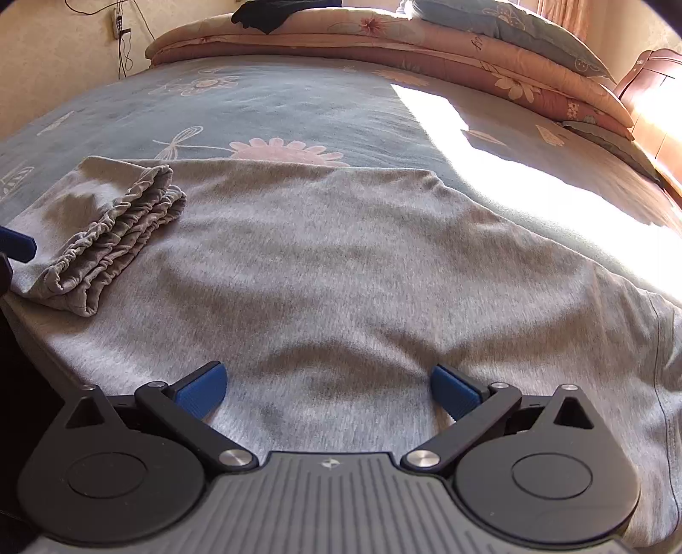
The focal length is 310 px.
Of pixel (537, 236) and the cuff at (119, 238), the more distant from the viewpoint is pixel (537, 236).
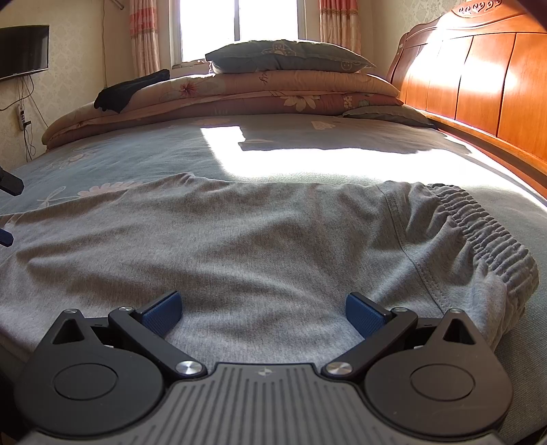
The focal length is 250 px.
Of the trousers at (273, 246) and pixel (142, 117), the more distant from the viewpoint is pixel (142, 117).
